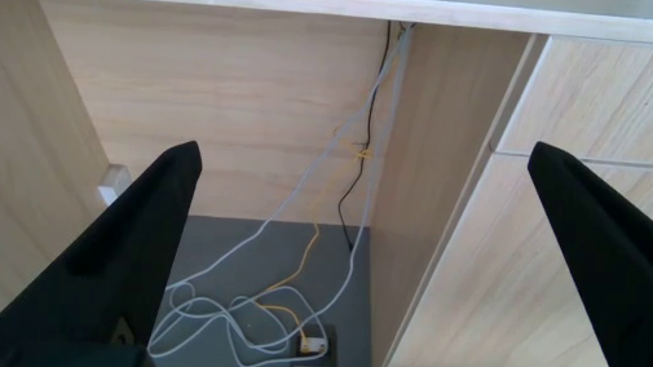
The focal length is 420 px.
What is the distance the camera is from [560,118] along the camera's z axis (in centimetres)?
37.2

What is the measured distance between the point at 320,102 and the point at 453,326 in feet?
1.851

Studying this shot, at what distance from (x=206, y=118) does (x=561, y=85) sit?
873 mm

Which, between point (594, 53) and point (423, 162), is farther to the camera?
point (423, 162)

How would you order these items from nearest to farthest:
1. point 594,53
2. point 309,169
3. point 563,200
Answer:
point 563,200
point 594,53
point 309,169

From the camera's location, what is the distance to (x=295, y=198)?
1.263 meters

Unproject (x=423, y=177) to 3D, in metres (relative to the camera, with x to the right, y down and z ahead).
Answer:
(0.159, -0.009, 0.700)

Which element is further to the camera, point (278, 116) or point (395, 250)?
point (278, 116)

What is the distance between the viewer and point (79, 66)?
978 mm

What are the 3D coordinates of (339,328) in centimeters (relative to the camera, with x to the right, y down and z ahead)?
(3.6, 38.5, 115.1)

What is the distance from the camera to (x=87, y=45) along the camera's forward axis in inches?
37.02

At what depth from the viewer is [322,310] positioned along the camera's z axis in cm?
117.4

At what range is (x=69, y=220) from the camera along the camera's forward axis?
40.58 inches

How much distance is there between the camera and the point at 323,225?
133.9 centimetres

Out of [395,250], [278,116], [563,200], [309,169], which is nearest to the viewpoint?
[563,200]

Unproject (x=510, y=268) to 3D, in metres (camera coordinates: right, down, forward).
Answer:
(0.236, 0.109, 0.548)

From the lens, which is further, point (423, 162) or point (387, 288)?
point (387, 288)

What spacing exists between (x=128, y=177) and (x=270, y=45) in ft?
2.002

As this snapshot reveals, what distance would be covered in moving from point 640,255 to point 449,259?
0.493 meters

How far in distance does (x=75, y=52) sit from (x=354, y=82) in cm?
62.0

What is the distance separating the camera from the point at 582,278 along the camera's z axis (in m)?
0.101

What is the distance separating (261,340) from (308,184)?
428 mm

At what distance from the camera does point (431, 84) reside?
678mm
